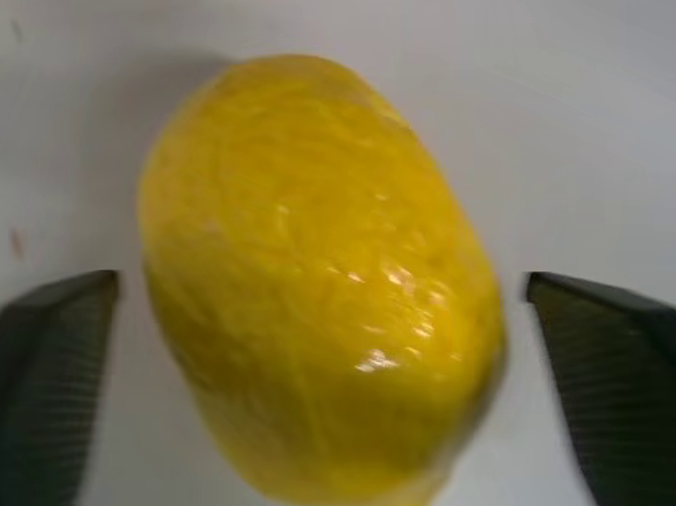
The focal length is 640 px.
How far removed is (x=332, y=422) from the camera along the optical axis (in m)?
0.082

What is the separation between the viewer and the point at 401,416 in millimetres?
82

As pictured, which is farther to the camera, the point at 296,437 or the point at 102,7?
the point at 102,7

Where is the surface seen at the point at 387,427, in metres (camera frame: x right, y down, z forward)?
(0.006, 0.022, 0.082)

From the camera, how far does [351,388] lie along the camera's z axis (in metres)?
0.081

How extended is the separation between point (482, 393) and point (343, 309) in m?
0.024

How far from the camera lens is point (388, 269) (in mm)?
81

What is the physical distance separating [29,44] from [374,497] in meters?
0.117

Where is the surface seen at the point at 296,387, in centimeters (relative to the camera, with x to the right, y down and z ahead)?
(-0.5, 1.7, 8.1)

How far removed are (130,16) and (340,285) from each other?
0.093 m

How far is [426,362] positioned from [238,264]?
0.087ft

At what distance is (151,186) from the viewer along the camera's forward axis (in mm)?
93

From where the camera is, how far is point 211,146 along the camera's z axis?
0.088 m

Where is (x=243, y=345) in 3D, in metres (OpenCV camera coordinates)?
(-0.012, 0.012, 0.082)

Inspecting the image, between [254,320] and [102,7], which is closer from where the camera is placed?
[254,320]

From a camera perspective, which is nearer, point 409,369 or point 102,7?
point 409,369

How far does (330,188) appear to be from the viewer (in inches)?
3.28

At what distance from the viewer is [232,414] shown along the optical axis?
0.087 metres

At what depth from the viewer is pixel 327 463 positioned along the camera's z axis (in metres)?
0.084

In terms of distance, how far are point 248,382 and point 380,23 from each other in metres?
0.094

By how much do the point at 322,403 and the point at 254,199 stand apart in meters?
0.027
